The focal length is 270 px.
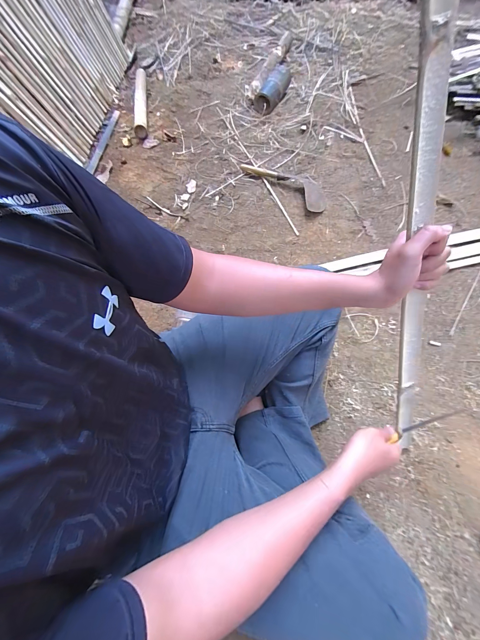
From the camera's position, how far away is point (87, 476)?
22.6cm

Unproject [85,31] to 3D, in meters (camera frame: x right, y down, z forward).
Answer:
(-0.819, -1.526, 1.425)

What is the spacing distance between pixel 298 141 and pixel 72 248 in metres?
1.249

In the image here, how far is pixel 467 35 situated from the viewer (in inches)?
57.76

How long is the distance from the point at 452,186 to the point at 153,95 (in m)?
1.571

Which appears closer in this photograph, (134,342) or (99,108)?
(134,342)

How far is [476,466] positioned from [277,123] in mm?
1440

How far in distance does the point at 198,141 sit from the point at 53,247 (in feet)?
4.369

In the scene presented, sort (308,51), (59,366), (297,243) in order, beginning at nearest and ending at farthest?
(59,366) → (297,243) → (308,51)

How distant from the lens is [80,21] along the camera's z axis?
4.596 feet

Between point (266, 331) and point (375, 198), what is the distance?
2.673 feet

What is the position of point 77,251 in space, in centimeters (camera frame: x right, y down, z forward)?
(-13.8, -5.8, 22.9)

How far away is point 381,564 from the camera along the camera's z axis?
14.26 inches

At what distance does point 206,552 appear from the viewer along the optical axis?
11.71 inches

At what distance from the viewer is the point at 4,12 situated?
1.007 meters

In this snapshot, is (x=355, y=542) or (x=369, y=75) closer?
(x=355, y=542)

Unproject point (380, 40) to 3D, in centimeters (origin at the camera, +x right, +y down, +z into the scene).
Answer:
(79.8, -159.2, 153.1)

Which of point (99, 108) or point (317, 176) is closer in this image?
point (317, 176)

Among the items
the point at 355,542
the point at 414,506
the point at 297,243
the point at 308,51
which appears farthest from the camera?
the point at 308,51

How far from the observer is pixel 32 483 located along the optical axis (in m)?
0.182

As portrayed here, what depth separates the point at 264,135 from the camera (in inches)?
48.27

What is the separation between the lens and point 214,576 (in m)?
0.275

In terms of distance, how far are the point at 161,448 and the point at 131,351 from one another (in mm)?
156
